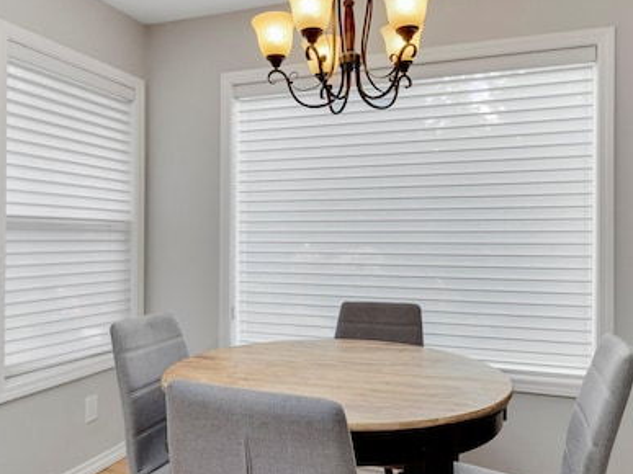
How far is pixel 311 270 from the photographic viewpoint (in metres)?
3.02

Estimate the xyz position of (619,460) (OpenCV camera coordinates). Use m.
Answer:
(1.35, 1.00, 2.49)

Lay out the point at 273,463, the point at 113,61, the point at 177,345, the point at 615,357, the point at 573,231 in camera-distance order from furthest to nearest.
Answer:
the point at 113,61, the point at 573,231, the point at 177,345, the point at 615,357, the point at 273,463

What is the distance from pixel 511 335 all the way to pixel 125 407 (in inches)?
71.0

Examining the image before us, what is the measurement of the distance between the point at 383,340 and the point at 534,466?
936mm

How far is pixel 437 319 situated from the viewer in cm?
279

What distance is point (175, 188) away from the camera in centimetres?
324

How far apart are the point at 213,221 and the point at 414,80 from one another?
135 centimetres

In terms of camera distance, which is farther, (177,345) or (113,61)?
(113,61)

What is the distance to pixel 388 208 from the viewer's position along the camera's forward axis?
2.87 meters

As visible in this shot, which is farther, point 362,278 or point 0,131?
point 362,278

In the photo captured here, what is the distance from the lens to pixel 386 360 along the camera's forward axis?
1970mm

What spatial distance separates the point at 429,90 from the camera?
2795 mm

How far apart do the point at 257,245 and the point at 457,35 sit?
1523 mm

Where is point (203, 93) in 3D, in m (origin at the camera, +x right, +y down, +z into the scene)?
(-0.67, -0.84, 3.19)

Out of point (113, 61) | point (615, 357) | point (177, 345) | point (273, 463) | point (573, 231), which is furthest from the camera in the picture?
point (113, 61)

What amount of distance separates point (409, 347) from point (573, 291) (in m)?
0.92

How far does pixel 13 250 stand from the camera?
248 centimetres

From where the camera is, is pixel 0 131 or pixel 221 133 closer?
pixel 0 131

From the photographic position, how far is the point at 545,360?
262 cm

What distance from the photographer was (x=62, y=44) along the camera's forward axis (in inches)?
106

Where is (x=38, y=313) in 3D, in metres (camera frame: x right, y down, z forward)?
(-1.36, 0.37, 2.61)

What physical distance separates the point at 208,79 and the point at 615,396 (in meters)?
2.61
